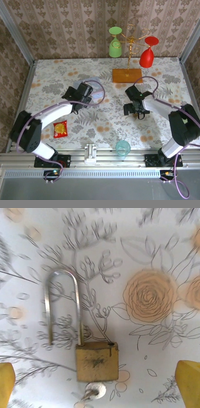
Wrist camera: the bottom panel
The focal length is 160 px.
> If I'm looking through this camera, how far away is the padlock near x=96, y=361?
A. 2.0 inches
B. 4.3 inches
B. 4.3 inches
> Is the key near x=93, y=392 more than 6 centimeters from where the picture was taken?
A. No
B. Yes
B. Yes
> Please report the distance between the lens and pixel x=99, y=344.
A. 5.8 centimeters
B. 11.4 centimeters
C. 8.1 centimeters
B. 11.4 centimeters
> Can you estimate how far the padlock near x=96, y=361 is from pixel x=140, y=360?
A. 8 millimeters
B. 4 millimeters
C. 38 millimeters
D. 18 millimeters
C. 38 millimeters
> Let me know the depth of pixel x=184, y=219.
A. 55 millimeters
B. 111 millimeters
B. 111 millimeters
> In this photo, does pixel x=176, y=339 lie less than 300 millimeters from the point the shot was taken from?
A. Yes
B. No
A. Yes
